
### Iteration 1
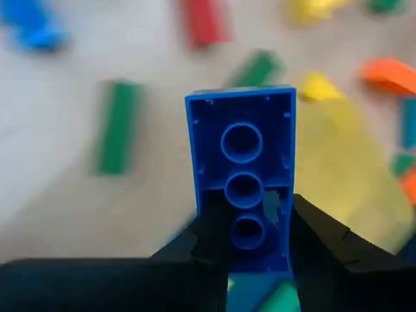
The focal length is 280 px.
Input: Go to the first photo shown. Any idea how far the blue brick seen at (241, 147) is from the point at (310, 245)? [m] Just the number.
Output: 0.035

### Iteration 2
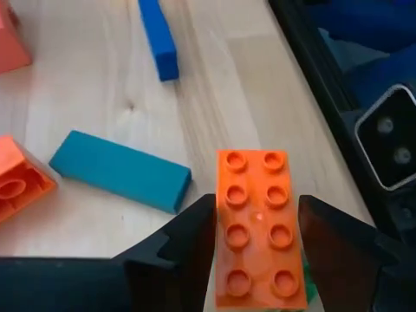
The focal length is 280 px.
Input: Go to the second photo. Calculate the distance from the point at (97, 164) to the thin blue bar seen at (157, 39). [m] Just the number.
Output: 0.091

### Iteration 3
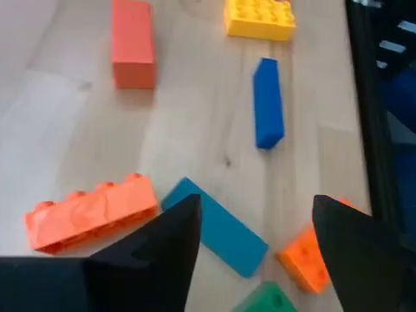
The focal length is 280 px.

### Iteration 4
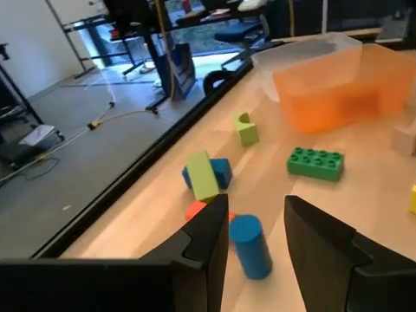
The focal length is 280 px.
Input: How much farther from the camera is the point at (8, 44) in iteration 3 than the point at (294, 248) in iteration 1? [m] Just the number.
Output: 0.132
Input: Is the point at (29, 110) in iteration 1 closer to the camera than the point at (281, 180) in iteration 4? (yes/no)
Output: Yes.

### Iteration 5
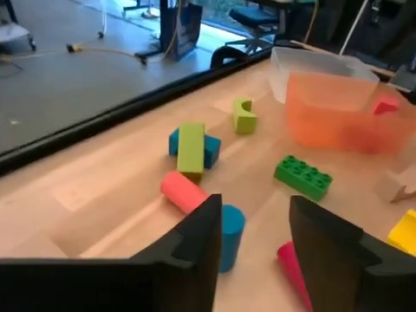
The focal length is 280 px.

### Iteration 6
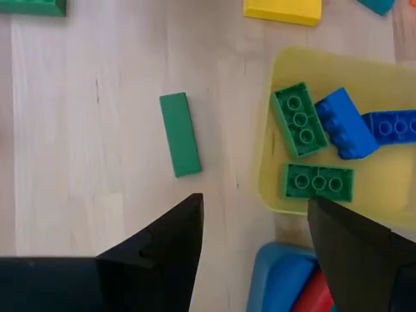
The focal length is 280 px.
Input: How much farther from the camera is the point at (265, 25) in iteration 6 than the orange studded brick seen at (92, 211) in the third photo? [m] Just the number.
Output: 0.128
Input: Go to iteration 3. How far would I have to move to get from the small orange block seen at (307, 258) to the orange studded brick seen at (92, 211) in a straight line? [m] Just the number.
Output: 0.132
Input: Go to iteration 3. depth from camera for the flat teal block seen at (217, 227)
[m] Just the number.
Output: 0.178
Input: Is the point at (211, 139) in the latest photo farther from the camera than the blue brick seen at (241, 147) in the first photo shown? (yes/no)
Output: Yes.
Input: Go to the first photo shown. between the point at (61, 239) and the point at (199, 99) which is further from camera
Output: point at (61, 239)
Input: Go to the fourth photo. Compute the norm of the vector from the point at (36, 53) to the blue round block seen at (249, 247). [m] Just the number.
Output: 4.813
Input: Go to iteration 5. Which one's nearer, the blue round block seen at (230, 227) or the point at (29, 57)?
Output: blue round block seen at (230, 227)
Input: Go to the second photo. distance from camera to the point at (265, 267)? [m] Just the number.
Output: 0.100
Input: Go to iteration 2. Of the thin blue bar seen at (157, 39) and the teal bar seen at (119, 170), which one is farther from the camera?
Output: thin blue bar
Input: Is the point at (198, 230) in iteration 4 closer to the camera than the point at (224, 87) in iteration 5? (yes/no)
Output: Yes.
